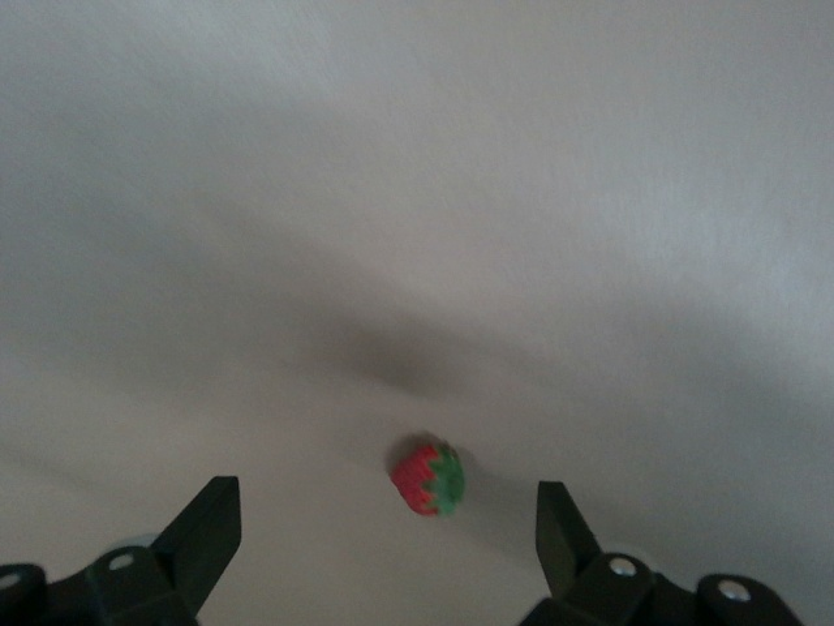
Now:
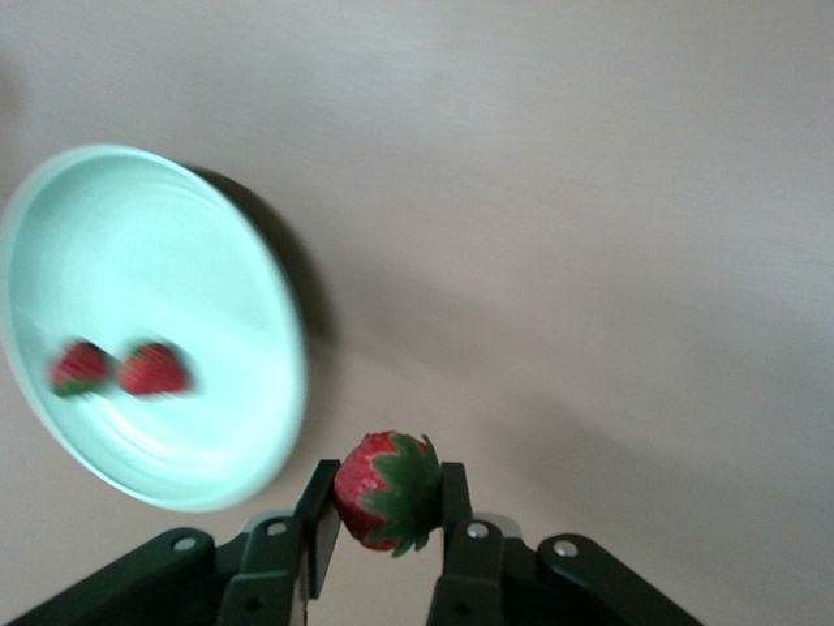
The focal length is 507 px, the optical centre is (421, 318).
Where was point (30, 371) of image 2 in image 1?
out of view
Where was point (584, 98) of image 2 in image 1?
out of view
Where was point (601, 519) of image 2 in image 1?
[49, 73]
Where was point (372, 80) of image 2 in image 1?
out of view
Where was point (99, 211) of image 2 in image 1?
out of view
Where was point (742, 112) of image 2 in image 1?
out of view
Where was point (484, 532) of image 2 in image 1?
on the gripper
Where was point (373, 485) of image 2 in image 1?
moved
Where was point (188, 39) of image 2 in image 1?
out of view
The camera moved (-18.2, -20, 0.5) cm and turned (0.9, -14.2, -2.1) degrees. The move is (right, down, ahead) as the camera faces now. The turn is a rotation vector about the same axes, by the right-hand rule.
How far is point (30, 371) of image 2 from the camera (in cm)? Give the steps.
Match in image 1: out of view, so can't triangulate
Depth by eye ~ 30.3 cm
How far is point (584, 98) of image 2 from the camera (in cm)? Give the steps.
Match in image 1: out of view, so can't triangulate
Depth by eye ~ 20.1 cm
